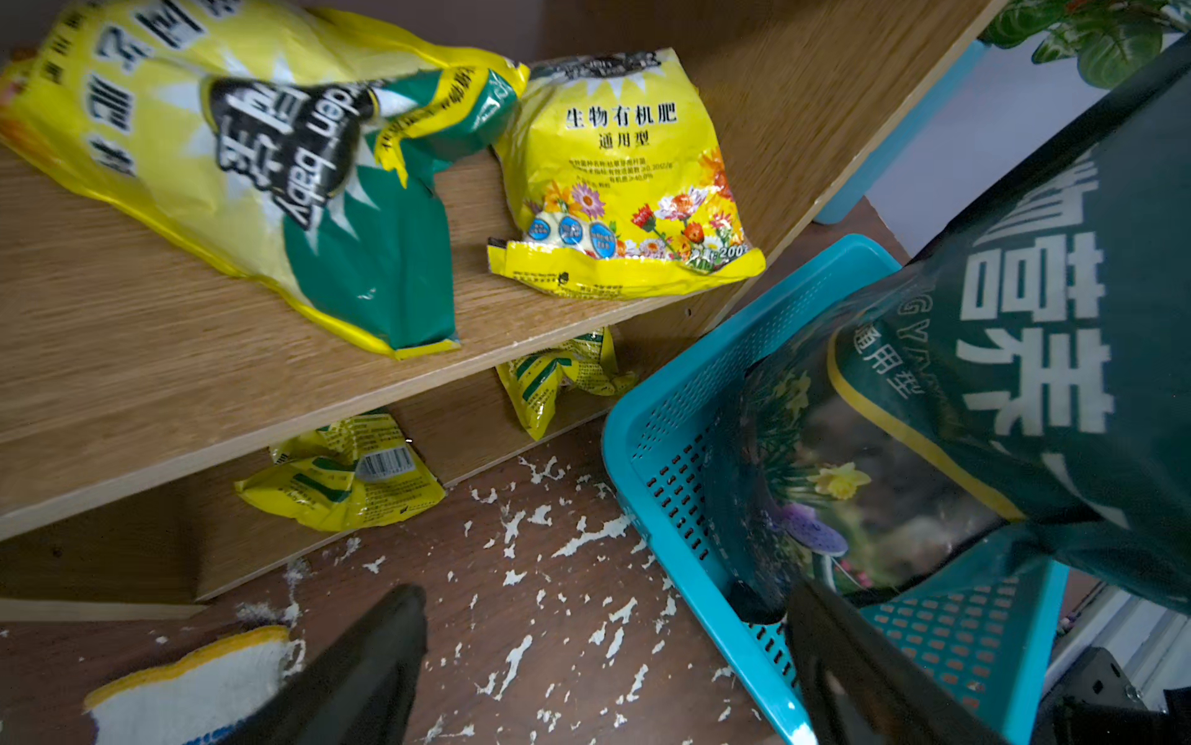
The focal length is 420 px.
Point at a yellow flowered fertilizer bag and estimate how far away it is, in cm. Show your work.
Position in the image: (622, 205)
Opposite edges: (607, 57), (630, 297)
Apparent size = √((630 - 607)² + (297 - 57)²) = 241 px
Real size ≈ 10.1 cm
Depth = focal length · real size / apparent size = 420 · 10.1 / 241 = 17.6 cm
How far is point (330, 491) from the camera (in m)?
0.204
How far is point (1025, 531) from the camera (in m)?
0.157
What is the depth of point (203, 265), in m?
0.134
